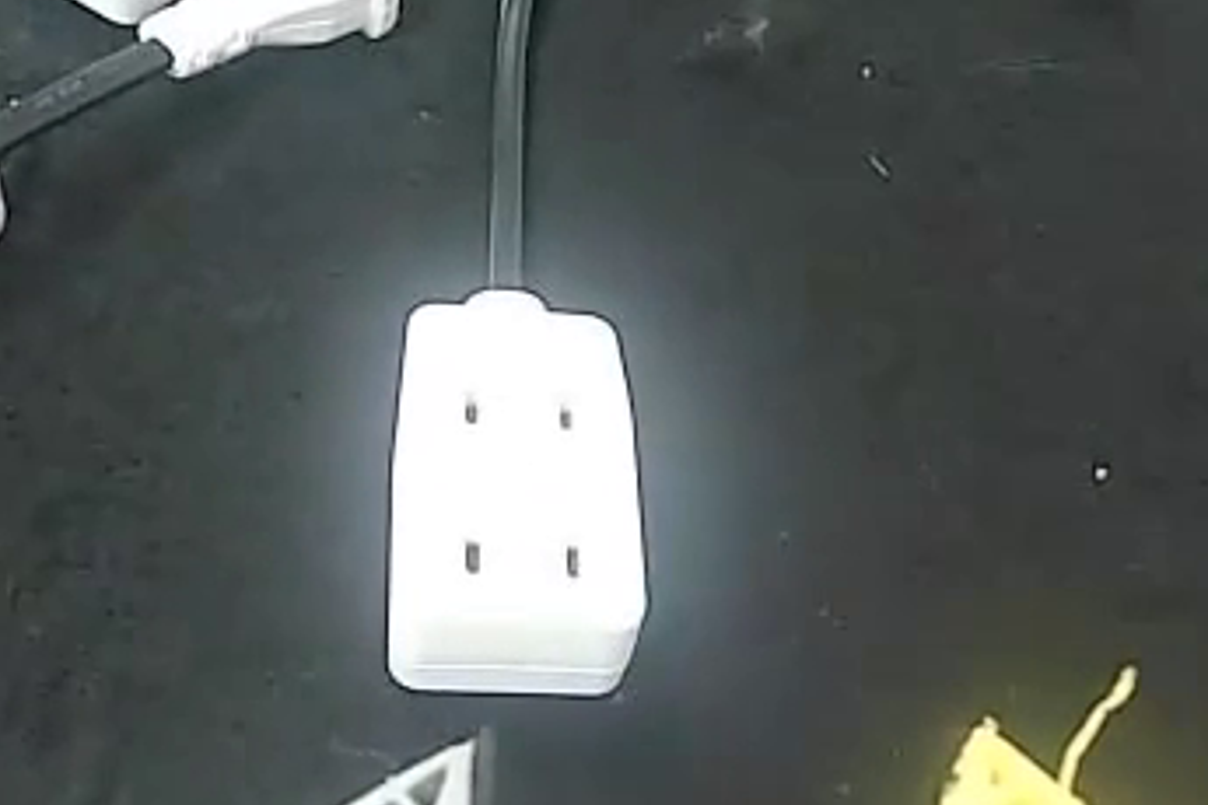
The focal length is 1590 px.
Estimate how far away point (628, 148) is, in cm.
26.6
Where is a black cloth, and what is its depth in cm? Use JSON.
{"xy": [1101, 169], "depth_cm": 29.2}
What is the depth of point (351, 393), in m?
0.224
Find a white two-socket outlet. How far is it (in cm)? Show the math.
Pixel: (519, 544)
Edge pixels: (393, 493), (639, 493)
Apparent size = 639 - 393 = 246 px
Physical size ~ 3.0 cm
Depth = focal length * physical size / apparent size = 1590 * 3.0 / 246 = 19.4 cm
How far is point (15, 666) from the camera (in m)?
0.193
